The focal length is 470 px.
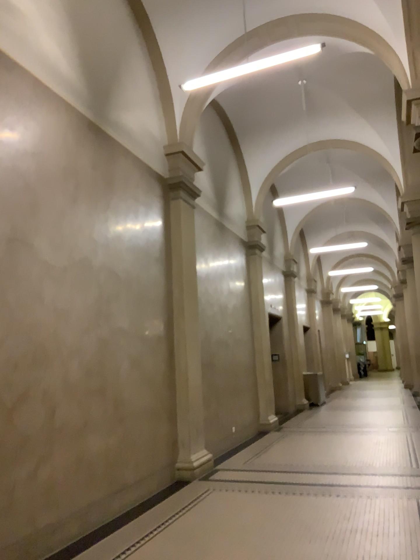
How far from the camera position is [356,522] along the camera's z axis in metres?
4.14

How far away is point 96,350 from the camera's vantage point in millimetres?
4836

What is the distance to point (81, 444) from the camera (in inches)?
175

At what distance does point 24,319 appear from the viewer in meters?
3.89

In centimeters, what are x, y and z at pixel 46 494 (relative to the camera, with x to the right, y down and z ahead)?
(-136, 184, 393)

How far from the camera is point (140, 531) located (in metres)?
4.27

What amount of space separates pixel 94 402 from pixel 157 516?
1.27m

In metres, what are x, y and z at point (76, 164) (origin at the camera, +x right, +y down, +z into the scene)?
(-1.38, -1.14, 4.89)

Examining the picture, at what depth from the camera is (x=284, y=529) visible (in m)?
4.14

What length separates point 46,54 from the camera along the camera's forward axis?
14.9ft

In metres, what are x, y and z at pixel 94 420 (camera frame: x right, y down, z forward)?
(-1.15, 1.46, 4.70)

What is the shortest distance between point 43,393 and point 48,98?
278 cm

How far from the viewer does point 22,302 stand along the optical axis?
3.88m

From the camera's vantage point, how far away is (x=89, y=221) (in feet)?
16.3
